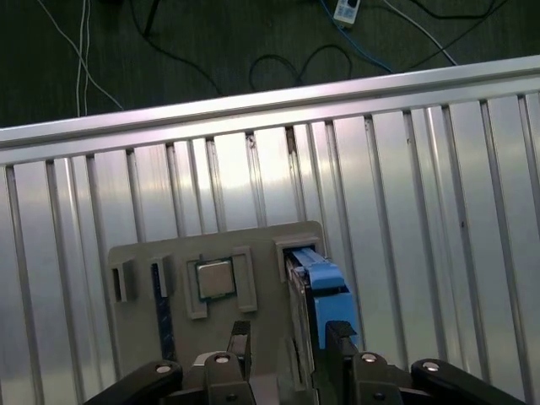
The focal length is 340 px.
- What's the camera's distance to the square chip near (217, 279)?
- 31.1 centimetres
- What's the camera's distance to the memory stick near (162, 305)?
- 30.4 centimetres
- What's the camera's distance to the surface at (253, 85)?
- 118.5 centimetres
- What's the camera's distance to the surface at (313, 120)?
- 33.5 centimetres
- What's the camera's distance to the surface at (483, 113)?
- 34.0 centimetres
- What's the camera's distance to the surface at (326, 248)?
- 33.0 centimetres
